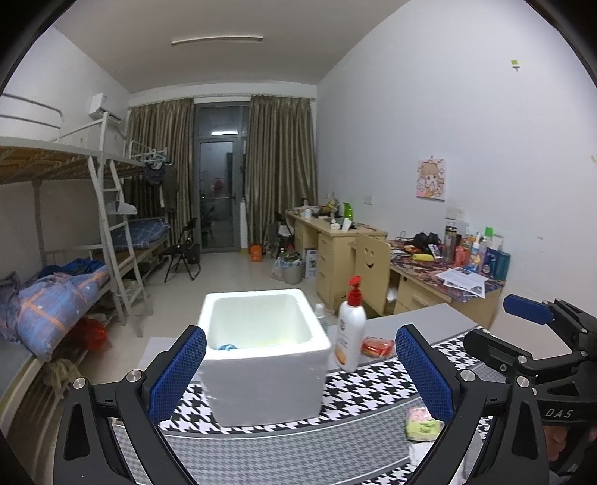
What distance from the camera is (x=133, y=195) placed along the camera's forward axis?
3020 millimetres

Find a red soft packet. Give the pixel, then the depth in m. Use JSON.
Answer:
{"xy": [378, 347], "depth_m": 0.466}

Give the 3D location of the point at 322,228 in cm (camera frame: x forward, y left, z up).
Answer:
(216.9, -20.8, 29.6)

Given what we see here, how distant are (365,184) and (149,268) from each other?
292.8 cm

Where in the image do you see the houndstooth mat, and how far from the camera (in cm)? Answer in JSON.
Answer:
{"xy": [355, 396], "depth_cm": 36.1}

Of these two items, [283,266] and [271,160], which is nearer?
[283,266]

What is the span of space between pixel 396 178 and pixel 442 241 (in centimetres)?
75.7

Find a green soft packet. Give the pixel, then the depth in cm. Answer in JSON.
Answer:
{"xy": [424, 425], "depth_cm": 26.0}

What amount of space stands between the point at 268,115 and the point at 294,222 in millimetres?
1946

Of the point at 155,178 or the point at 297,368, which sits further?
the point at 155,178

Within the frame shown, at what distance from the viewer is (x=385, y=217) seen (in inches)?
81.50

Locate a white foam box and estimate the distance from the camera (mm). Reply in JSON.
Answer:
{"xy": [261, 354], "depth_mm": 252}

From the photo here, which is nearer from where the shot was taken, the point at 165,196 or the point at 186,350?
the point at 186,350

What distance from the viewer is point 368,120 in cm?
211.5

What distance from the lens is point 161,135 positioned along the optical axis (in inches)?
113.52

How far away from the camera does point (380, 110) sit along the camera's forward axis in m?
1.874

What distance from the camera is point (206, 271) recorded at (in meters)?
2.988

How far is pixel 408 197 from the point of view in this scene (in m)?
1.718

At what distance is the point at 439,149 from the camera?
4.240 feet

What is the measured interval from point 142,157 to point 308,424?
11.041 ft

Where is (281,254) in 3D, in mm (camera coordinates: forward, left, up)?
(2903, 237, 69)
